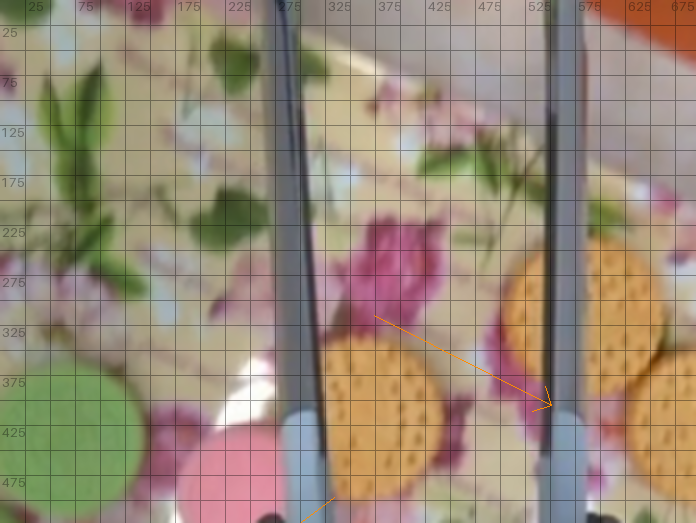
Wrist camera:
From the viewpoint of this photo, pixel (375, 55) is 337 millimetres away.
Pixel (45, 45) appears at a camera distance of 332 millimetres.
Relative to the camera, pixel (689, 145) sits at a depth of 336 millimetres.
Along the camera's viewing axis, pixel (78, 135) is 329 millimetres out.
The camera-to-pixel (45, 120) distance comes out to 330 millimetres.
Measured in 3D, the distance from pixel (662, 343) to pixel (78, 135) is 186 millimetres.
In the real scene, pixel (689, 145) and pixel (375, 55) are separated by 102 millimetres, point to point.
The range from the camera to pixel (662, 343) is 325 millimetres.
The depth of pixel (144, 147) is 329 millimetres.
